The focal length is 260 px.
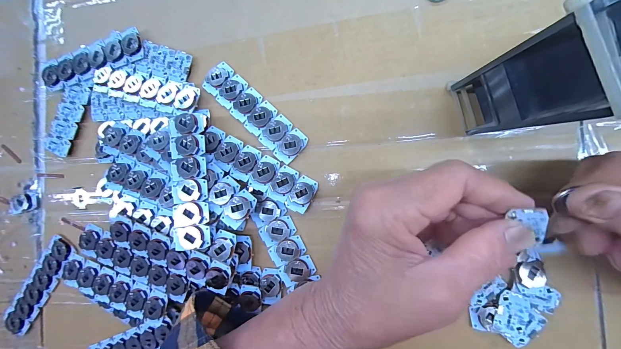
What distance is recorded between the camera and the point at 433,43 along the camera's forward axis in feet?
0.679

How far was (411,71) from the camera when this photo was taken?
0.210 meters

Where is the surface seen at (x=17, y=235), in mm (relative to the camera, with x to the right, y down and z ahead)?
(-305, 63, 274)

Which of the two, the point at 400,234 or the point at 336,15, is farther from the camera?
the point at 336,15

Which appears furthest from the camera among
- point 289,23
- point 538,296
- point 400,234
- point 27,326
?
point 27,326

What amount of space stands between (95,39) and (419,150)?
31.1cm

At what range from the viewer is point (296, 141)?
220mm

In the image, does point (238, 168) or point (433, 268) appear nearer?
point (433, 268)

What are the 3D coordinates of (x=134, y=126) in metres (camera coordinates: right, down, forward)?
(-0.159, -0.044, 0.238)

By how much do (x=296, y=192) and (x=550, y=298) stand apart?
0.644 ft

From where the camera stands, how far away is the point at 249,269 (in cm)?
22.0

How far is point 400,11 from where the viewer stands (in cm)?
21.1

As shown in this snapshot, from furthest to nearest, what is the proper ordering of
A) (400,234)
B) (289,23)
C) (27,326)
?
(27,326)
(289,23)
(400,234)

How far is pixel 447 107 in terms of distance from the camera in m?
0.204

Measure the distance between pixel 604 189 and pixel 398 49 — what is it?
6.07 inches

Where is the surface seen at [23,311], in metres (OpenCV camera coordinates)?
(-0.283, 0.135, 0.259)

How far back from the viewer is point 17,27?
0.273m

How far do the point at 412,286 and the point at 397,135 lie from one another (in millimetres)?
123

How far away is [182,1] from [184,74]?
67 millimetres

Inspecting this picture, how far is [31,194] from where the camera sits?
0.265 metres

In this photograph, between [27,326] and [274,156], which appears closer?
[274,156]

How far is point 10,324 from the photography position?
10.12 inches

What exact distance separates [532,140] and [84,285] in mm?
384
